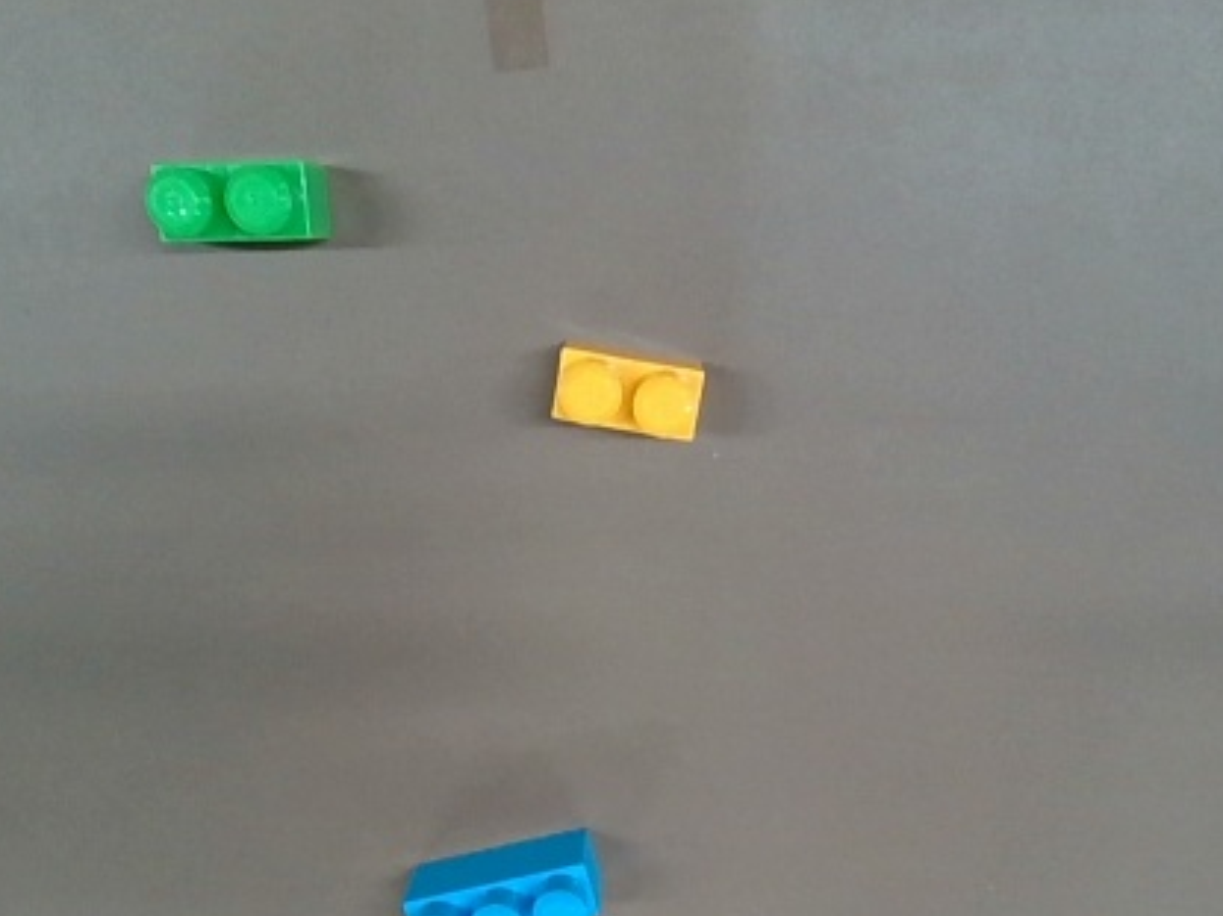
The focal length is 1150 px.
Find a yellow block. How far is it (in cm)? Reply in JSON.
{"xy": [602, 390], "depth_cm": 48.4}
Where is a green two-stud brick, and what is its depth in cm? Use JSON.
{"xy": [275, 198], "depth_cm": 45.2}
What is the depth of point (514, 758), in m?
0.587
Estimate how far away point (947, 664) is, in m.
0.572
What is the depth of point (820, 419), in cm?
53.4
